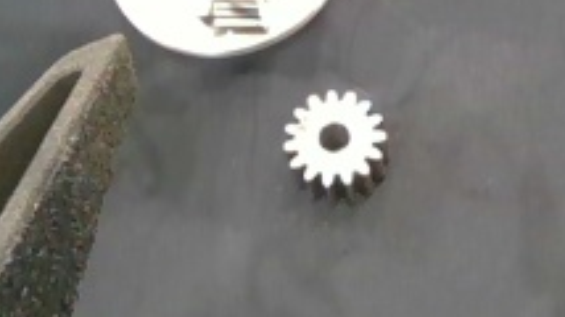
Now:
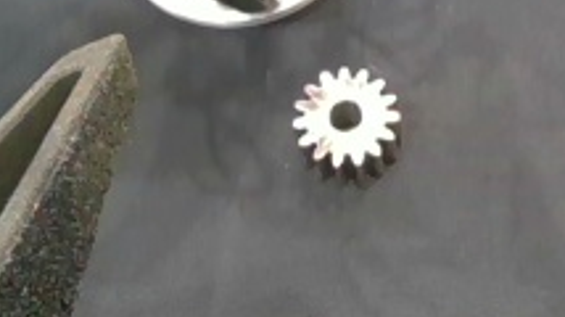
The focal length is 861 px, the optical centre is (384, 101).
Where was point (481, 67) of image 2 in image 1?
[464, 86]
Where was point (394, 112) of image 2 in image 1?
[381, 131]
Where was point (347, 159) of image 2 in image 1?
[336, 179]
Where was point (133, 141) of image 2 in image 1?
[130, 170]
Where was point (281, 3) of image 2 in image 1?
[268, 32]
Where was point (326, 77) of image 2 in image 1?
[314, 101]
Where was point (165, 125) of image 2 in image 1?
[160, 153]
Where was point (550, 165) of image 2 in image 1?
[533, 177]
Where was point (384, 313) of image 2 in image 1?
out of view
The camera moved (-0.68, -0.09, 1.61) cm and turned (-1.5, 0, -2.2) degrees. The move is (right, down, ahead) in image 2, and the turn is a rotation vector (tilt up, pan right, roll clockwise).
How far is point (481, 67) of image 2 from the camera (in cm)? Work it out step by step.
Match in image 1: (464, 86)
Lens distortion: small
With the camera's turn undone = (464, 86) rotated by (1.5, 0, 2.2) degrees = (465, 67)
Disparity in x = 465 − 481 = -16 px
Pixels from centre = 465 − 384 = 81 px
Depth = (focal length × move right − pixels from centre × move ahead) ÷ disparity = (861 × (-0.68) − 81 × 1.61) ÷ (-16) = (-585.48 − 130.41) ÷ (-16) = -715.89 ÷ (-16) = 44.7 cm
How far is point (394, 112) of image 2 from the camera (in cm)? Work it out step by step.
Match in image 1: (381, 131)
Lens distortion: small
With the camera's turn undone = (381, 131) rotated by (1.5, 0, 2.2) degrees = (380, 108)
Disparity in x = 380 − 394 = -14 px
Pixels from centre = 380 − 384 = -4 px
Depth = (focal length × move right − pixels from centre × move ahead) ÷ disparity = (861 × (-0.68) − (-4) × 1.61) ÷ (-14) = (-585.48 − (-6.44)) ÷ (-14) = -579.04 ÷ (-14) = 41.4 cm
